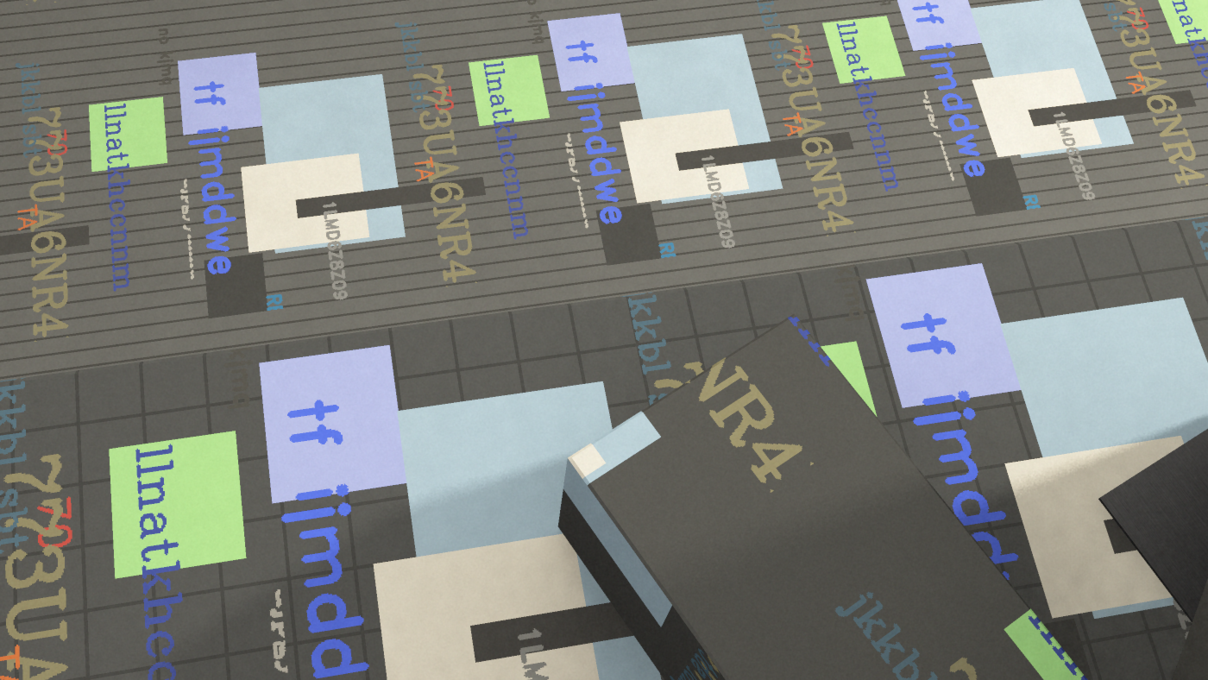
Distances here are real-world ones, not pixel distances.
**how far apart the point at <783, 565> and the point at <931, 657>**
4.4 centimeters.

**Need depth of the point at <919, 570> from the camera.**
36.3 centimeters.

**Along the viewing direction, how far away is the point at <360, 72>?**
127.8 centimeters.

